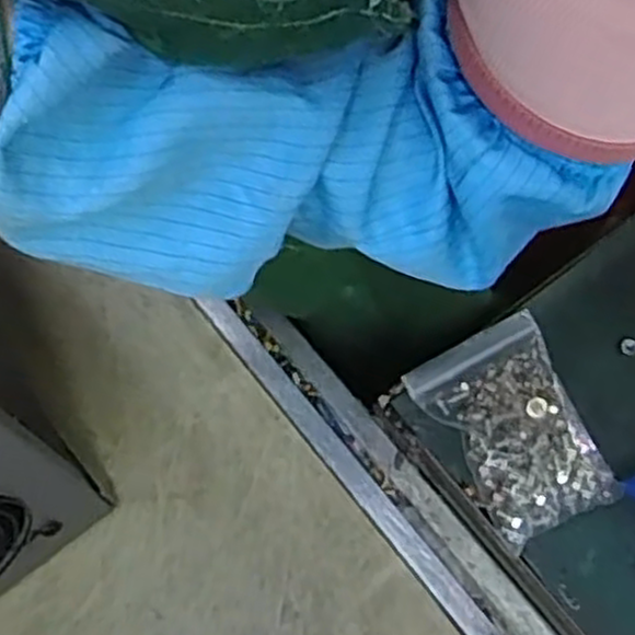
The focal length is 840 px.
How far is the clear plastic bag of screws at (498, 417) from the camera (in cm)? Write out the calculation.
Edges: (465, 340), (564, 522)
Physical span ≈ 12.2 cm
Span in the image = sqrt((564 - 465)^2 + (522 - 340)^2) = 207 px
Distance from the camera = focal length * physical span / span in the image = 840 * 12.2 / 207 = 49.5 cm
